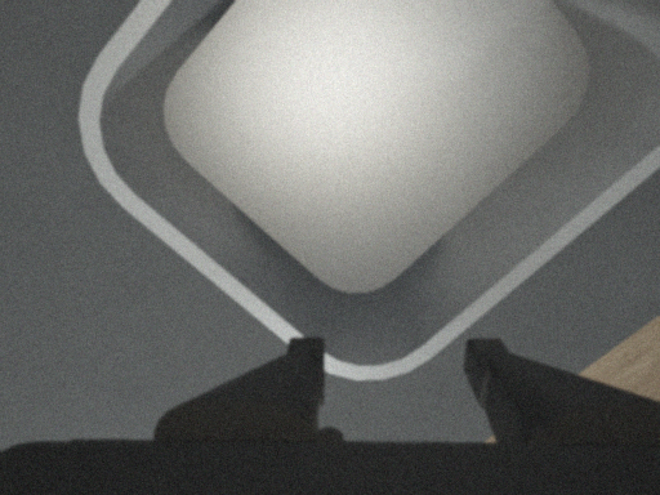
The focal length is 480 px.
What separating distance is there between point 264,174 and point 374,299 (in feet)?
0.207

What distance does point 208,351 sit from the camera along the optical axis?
20.6cm

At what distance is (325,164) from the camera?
0.177 metres

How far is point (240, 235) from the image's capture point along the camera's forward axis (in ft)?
0.535

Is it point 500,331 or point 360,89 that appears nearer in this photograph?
point 360,89

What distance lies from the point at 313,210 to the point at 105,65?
8.8cm

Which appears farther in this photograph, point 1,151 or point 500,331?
point 500,331

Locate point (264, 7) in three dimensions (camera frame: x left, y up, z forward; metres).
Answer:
(0.022, 0.079, 0.160)

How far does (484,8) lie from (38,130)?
0.162 metres

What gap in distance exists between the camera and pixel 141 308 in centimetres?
19.9

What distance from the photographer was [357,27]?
162 mm

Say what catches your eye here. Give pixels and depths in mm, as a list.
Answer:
- bin (374, 152): 176 mm

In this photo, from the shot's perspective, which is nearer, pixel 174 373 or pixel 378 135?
pixel 378 135

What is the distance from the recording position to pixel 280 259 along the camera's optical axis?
0.575 ft

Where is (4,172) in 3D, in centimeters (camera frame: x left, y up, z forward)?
(12.1, 2.8, 17.9)

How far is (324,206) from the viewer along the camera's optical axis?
183 mm

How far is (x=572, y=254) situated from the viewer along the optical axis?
0.637ft

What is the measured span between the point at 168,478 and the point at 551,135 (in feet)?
0.547
